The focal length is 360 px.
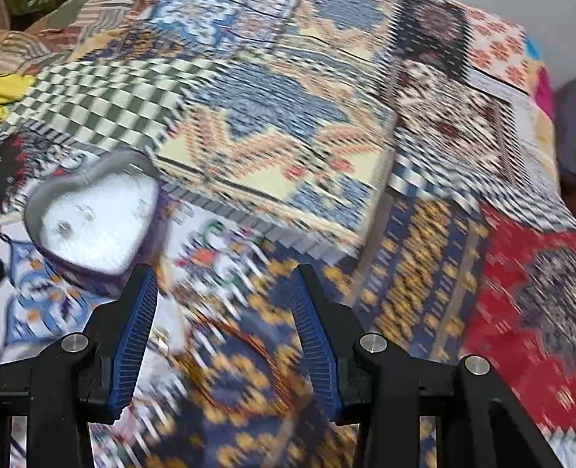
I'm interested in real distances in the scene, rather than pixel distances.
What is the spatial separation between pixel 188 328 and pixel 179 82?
0.21m

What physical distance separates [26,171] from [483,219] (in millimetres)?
388

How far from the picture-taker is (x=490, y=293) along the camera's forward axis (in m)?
0.23

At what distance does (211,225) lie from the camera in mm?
248

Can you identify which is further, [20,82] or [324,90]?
[20,82]

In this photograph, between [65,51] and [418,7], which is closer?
[418,7]

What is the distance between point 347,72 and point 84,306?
1.420ft

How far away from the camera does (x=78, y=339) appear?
0.07 metres

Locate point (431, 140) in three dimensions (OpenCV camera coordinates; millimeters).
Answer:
(178, -107, 407)

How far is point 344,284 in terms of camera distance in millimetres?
228

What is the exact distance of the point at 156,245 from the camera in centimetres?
22.1

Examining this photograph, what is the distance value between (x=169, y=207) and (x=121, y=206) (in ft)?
0.12

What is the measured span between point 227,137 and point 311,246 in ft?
0.36

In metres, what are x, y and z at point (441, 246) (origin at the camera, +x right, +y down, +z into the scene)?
(0.106, 0.011, 0.234)

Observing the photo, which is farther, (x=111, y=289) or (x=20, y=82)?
(x=20, y=82)

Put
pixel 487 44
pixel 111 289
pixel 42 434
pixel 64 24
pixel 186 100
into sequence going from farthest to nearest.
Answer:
pixel 64 24 > pixel 487 44 > pixel 186 100 > pixel 111 289 > pixel 42 434

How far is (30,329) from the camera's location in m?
0.18

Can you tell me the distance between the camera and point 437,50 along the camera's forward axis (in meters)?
0.52

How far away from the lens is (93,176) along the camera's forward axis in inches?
9.04

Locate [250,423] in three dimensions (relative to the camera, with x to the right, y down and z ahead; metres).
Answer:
(-0.016, 0.107, 0.182)

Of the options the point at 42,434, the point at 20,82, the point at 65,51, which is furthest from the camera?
the point at 65,51

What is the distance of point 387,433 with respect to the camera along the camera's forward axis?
0.192ft

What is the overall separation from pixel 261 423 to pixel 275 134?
20.1cm
